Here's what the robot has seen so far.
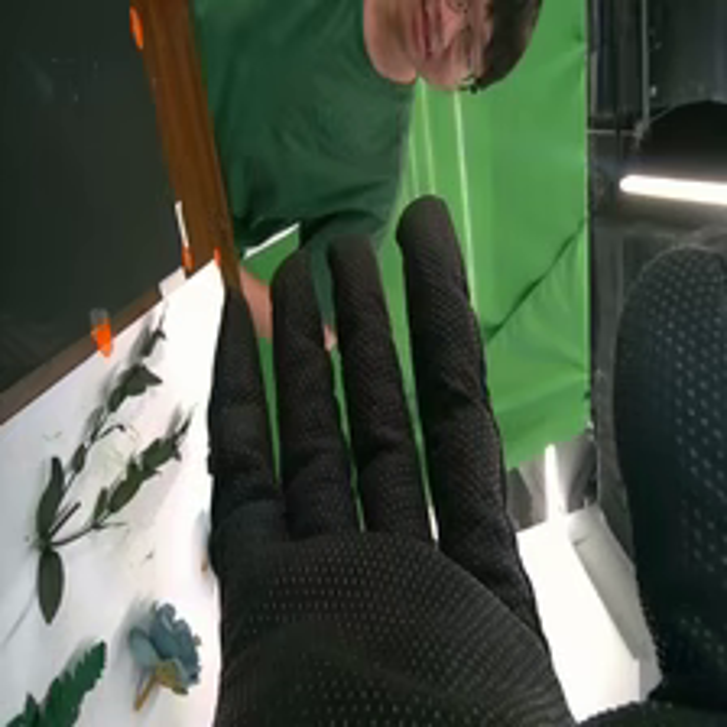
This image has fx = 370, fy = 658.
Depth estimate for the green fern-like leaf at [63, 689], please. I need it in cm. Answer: 16.6 centimetres
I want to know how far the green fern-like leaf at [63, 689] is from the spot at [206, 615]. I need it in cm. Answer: 13.2 centimetres
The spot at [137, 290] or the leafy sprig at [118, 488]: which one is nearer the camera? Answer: the leafy sprig at [118, 488]
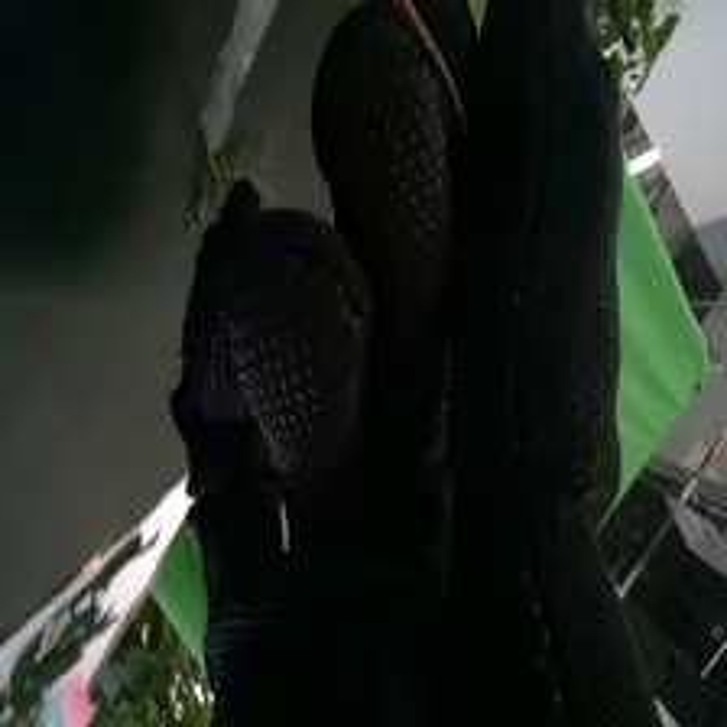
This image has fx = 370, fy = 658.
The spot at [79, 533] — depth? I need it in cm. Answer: 18.4 centimetres
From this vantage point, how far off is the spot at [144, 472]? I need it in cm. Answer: 22.2 centimetres
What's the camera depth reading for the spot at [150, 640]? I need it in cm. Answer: 269.1 centimetres
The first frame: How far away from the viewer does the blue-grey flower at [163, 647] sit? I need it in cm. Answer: 21.0 centimetres
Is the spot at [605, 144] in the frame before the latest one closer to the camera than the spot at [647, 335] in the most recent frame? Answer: no
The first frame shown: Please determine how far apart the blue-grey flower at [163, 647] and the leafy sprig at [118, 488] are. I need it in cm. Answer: 5.9 centimetres
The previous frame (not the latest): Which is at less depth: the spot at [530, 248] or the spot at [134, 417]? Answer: the spot at [134, 417]
